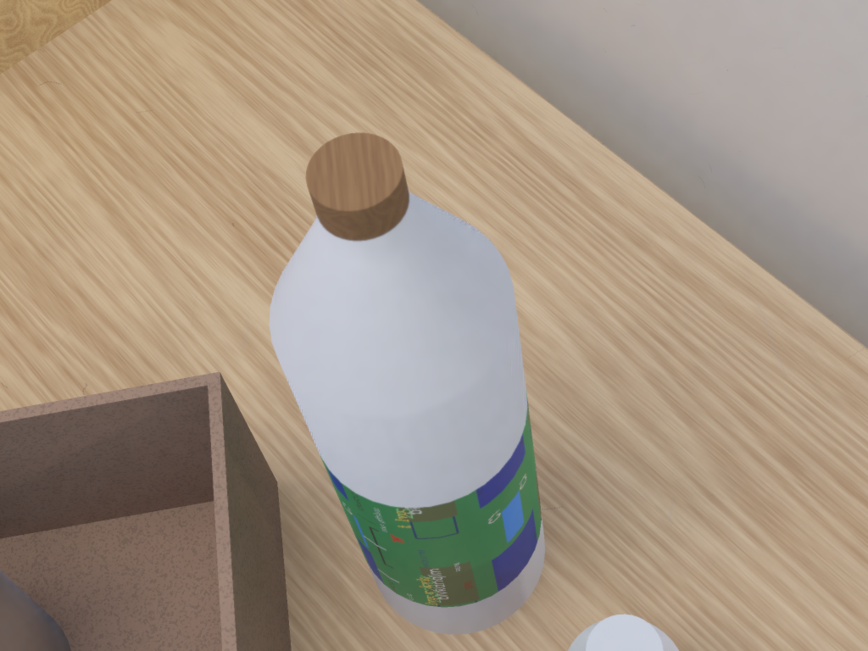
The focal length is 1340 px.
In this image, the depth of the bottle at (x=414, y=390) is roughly 44.8 cm.
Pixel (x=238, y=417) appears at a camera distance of 62.8 cm.
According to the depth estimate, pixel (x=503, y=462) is 52.2 cm from the camera.
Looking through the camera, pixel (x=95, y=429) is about 61.9 cm away.
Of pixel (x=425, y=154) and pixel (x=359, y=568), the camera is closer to pixel (x=359, y=568).
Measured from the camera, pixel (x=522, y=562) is 61.5 cm away.
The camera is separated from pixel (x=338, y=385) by 45.1 cm.
